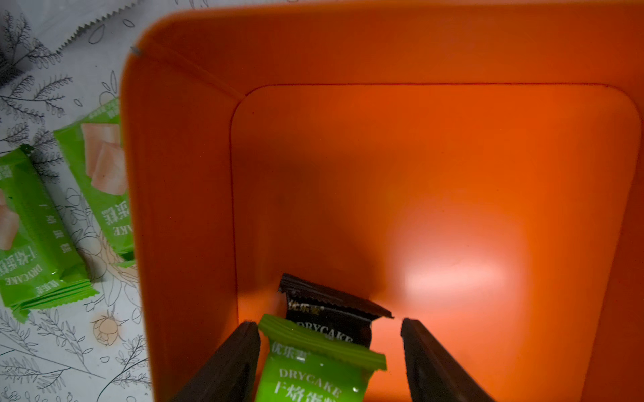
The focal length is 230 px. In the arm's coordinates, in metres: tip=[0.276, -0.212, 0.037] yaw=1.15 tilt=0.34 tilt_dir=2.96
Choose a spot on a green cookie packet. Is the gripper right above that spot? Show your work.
Green cookie packet: pixel (314, 376)
Where the gripper would land: (324, 329)
Error right in the picture ≈ -0.003 m
Error up in the picture ≈ -0.010 m
Picture right, in the arm's axes = (cos(yaw), sin(yaw)) = (cos(1.15), sin(1.15)) = (0.408, 0.913)
Picture up, in the arm's axes = (-sin(yaw), cos(yaw)) = (-0.913, 0.408)
Move = error right × picture right + error up × picture up = -0.003 × (0.408, 0.913) + (-0.010) × (-0.913, 0.408) = (0.008, -0.007) m
Target = tip + move = (0.276, -0.212) + (0.008, -0.007) = (0.284, -0.219) m
Distance to move = √(0.008² + (-0.007)²) = 0.011 m
Lined up (within 0.02 m)? 0.011 < 0.02, so yes
